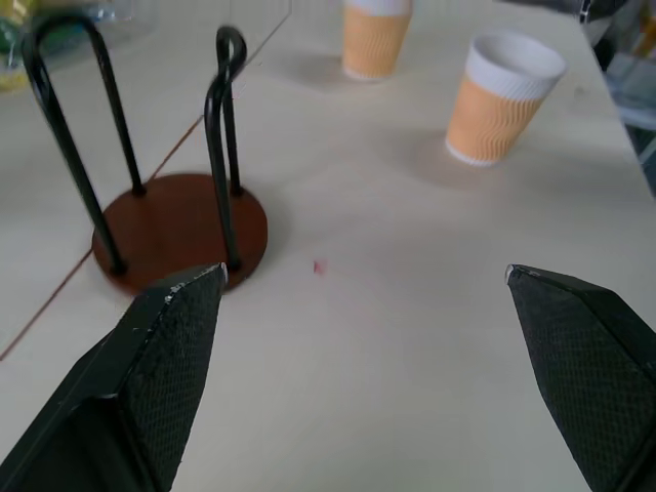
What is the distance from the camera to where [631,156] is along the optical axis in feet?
1.220

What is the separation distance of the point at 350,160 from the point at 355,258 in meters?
0.097

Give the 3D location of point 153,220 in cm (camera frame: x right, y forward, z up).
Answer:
(-10.7, 24.7, 1.6)

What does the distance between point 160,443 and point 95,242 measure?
0.656 ft

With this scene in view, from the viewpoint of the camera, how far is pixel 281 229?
0.861 feet

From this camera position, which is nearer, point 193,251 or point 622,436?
point 622,436

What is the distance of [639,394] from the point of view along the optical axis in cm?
6.1

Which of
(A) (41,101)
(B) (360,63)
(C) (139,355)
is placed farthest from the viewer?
(B) (360,63)

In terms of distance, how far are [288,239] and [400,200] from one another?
3.54 inches

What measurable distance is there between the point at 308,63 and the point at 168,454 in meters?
0.404

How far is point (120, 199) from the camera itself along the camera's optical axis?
0.253 m

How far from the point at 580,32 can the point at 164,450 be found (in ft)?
2.320

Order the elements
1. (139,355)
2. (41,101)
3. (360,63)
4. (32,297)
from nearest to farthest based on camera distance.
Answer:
1. (139,355)
2. (41,101)
3. (32,297)
4. (360,63)

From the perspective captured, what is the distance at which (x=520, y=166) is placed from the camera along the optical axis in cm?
33.9

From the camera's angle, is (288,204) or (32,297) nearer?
(32,297)

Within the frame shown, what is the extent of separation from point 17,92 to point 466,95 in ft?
1.106

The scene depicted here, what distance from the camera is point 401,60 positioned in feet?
1.418

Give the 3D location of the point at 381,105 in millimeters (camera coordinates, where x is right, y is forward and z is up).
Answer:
(50, 374, 132)

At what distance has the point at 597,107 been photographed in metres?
0.423

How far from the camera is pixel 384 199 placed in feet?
0.958

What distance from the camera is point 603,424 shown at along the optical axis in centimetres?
6.8

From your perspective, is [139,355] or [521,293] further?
[521,293]

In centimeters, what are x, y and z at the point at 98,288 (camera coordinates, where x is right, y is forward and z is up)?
(-12.5, 21.9, -2.3)
